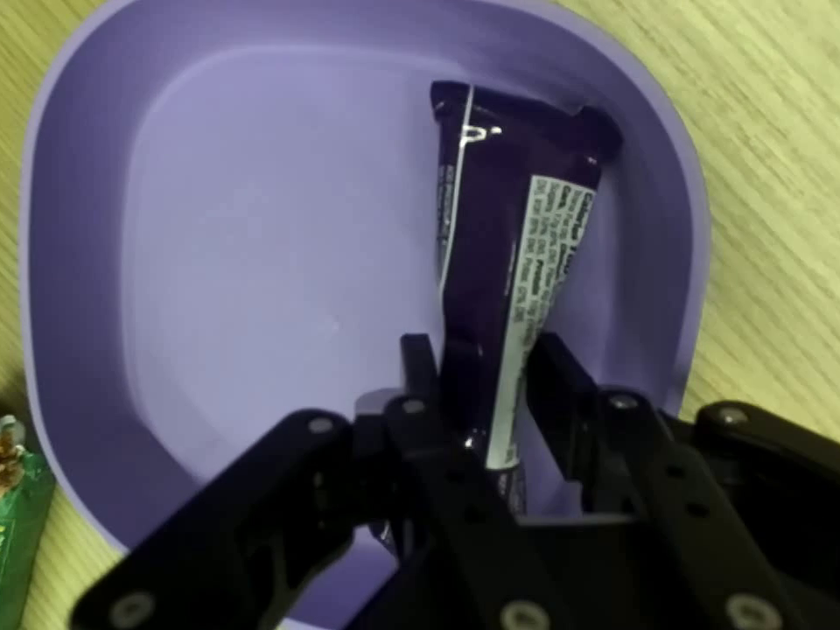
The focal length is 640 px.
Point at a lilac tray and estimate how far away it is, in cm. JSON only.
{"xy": [237, 220], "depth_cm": 20.2}
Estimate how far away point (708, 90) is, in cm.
15.9
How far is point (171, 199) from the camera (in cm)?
20.6
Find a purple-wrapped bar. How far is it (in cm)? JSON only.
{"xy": [490, 220], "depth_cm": 13.9}
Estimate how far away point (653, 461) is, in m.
0.099
